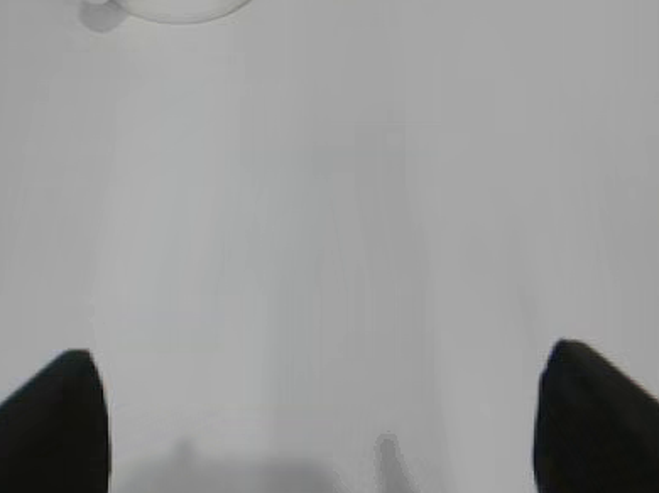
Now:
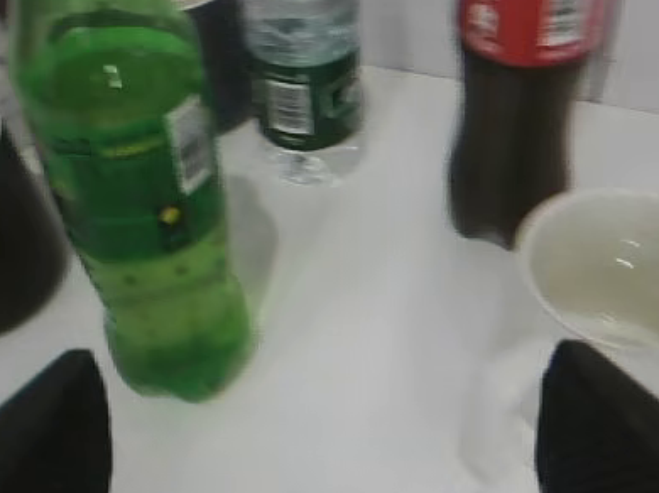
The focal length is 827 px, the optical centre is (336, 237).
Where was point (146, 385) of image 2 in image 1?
out of view
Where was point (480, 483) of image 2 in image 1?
[101, 27]
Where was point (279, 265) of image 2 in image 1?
out of view
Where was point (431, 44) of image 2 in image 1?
out of view
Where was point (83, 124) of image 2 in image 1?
out of view
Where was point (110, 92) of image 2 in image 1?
out of view
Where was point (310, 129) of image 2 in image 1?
out of view
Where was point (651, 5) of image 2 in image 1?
out of view
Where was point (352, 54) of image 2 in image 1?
out of view
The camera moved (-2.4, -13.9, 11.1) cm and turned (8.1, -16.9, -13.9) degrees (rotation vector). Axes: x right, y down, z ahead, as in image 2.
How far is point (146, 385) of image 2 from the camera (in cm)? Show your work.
In image 1: out of view, so can't triangulate
Depth ~ 33.2 cm
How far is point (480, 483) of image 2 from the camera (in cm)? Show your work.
In image 1: (101, 27)
Lens distortion: small
Corrected for the turn = (101, 27) rotated by (-8.1, 16.9, 13.9) degrees = (392, 134)
Parallax in y = 134 - 483 = -349 px
Pixels from centre = 134 - 237 = -103 px
Depth = (focal length * move down - pixels from centre * move ahead) / parallax = (827 * (-13.9) - (-103) * 11.1) / (-349) = (-11495.3 - (-1143.3)) / (-349) = -10352 / (-349) = 29.7 cm
